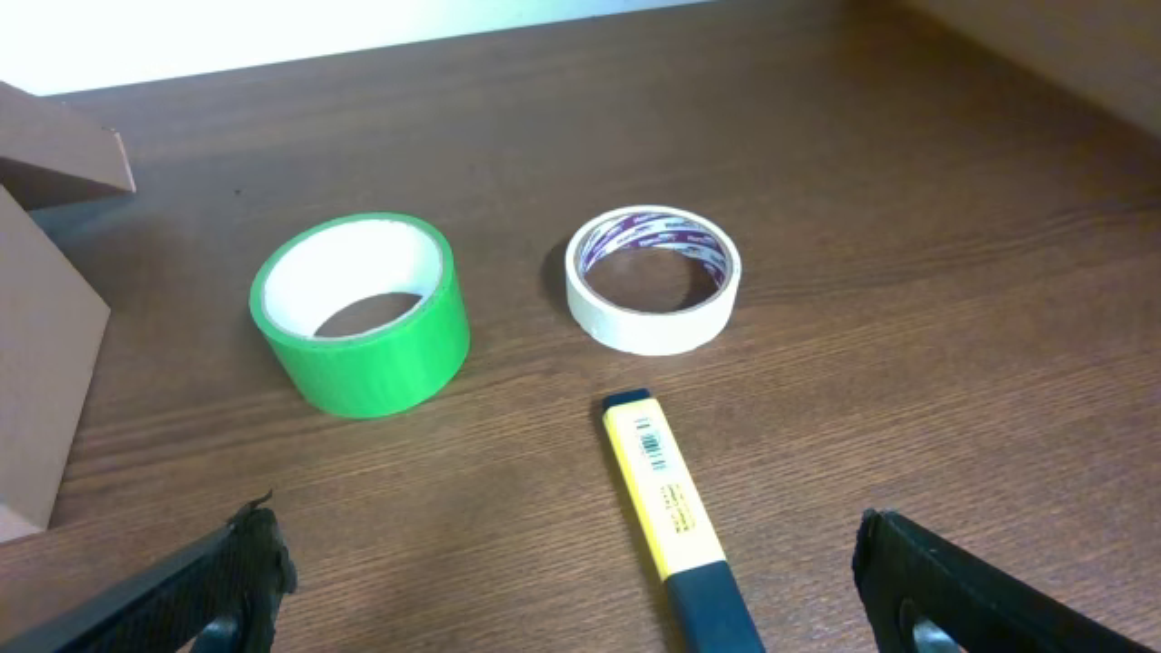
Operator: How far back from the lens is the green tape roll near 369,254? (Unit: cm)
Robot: 30.0 centimeters
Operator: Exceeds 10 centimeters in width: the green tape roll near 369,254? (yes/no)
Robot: no
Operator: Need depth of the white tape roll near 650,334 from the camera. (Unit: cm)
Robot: 28.2 centimeters
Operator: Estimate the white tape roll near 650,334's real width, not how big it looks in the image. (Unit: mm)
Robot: 85 millimeters
